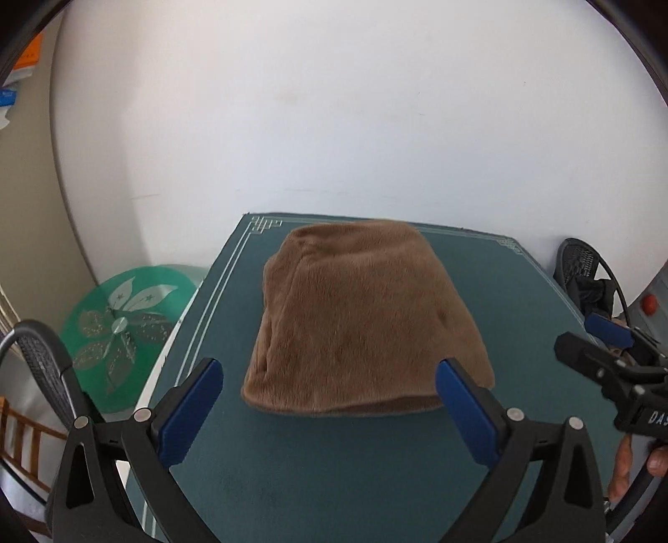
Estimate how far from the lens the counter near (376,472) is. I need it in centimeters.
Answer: 19.7 centimeters
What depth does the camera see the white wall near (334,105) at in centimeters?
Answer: 41.6 centimeters
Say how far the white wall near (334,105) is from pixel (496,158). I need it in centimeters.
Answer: 42.0 centimeters
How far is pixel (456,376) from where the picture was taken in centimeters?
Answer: 9.1 centimeters
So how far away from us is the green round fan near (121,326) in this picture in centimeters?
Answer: 48.1 centimeters
